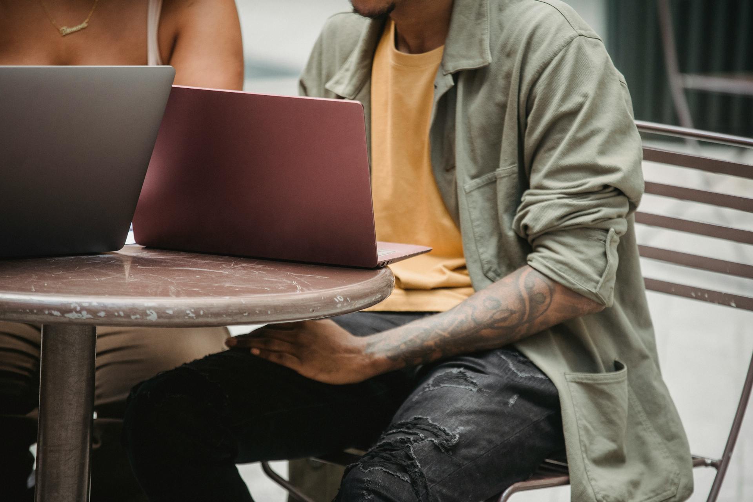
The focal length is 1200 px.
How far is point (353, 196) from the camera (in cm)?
129.2
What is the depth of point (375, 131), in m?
1.78
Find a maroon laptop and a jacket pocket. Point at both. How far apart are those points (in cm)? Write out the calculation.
Maroon laptop: pixel (262, 180), depth ≈ 133.1 cm
Jacket pocket: pixel (493, 215), depth ≈ 161.9 cm
Offset across the image ≈ 28.6 cm
Depth offset = 161.9 - 133.1 = 28.8 cm
Straight-line distance = √(offset across the image² + depth offset²) = √(28.6² + 28.8²) = 40.6 cm
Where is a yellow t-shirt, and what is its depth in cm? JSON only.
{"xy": [411, 183], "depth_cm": 172.6}
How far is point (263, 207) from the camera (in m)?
1.34
